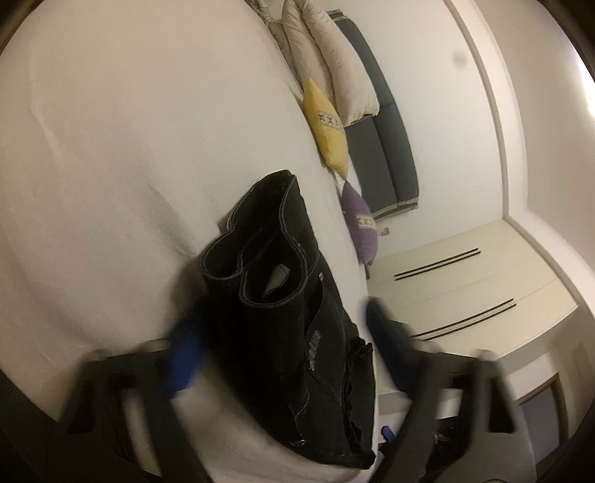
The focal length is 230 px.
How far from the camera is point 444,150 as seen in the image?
5.279 feet

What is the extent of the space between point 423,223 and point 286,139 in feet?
6.77

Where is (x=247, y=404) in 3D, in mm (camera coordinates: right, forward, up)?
(-28, 112, -100)

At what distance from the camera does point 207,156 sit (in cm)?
16.0

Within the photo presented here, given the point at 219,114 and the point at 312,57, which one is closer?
the point at 219,114

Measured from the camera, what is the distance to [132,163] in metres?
0.09

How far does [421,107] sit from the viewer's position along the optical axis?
1464 mm

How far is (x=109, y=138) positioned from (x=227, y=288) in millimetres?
98

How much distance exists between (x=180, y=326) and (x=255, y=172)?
18.4cm

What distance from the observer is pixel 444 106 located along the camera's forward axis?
1.40 m

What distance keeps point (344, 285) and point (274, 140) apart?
377 mm

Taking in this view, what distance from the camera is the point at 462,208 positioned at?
184.3cm

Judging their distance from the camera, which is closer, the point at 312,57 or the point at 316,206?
the point at 316,206

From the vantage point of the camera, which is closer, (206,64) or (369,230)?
(206,64)

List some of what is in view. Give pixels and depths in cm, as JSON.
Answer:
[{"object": "purple cushion", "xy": [360, 226], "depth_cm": 96.6}, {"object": "white bed", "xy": [111, 167], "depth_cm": 8.0}, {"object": "yellow cushion", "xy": [327, 130], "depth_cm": 70.2}]

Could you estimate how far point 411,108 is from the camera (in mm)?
1490

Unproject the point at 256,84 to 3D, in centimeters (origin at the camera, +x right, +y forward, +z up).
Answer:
(-6.6, 33.2, 28.0)

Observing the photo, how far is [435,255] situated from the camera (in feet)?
6.82
